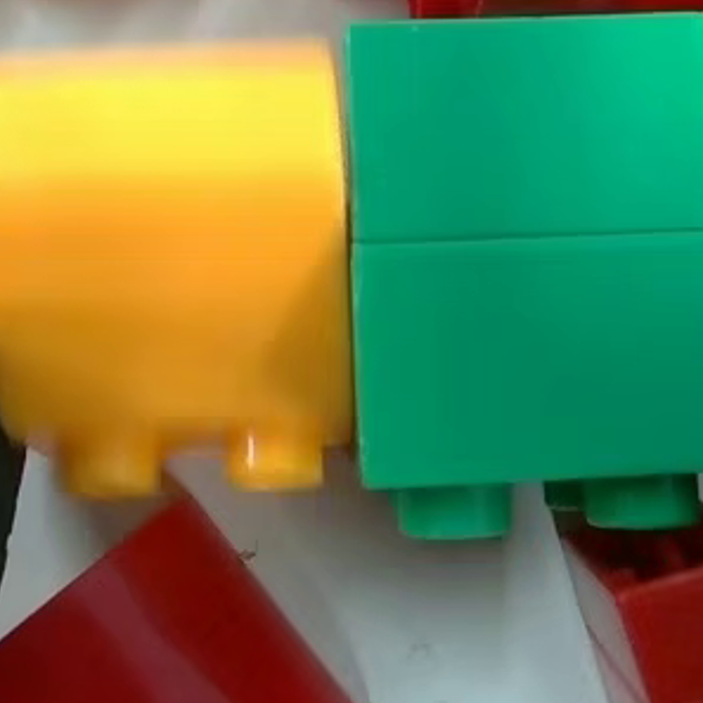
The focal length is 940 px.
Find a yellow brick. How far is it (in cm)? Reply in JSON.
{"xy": [157, 256], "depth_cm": 7.8}
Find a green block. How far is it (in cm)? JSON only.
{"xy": [555, 282], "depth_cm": 7.8}
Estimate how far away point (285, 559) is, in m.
0.099
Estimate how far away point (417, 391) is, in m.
0.076
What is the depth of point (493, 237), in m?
0.078
